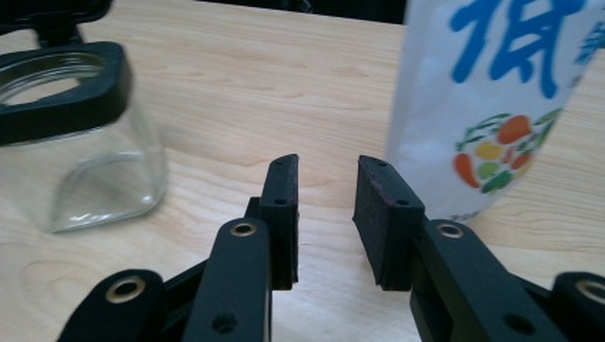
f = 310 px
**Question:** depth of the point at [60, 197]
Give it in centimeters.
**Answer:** ~19.8 centimetres

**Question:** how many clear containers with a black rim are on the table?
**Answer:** just one

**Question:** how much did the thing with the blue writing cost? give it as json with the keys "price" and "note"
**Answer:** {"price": null, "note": "can't tell the price from the photo"}

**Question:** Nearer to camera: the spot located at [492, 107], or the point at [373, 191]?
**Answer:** the point at [373, 191]

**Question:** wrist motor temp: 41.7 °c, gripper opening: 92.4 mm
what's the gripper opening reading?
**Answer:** 92.4 mm

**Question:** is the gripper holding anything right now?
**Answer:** no, its jaws are open with nothing between them.

